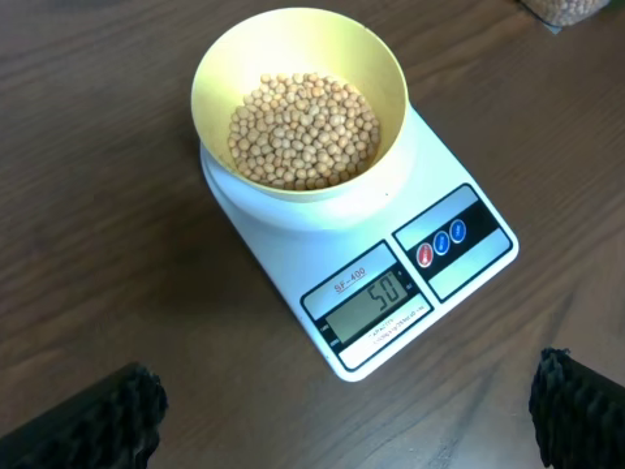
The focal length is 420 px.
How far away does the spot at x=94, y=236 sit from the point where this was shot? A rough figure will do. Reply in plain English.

About 0.30 m.

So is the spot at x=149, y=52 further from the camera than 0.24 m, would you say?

yes

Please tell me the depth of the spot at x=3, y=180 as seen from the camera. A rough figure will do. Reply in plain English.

0.31 m, roughly.

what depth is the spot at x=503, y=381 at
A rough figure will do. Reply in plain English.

The spot at x=503, y=381 sits about 0.26 m away.

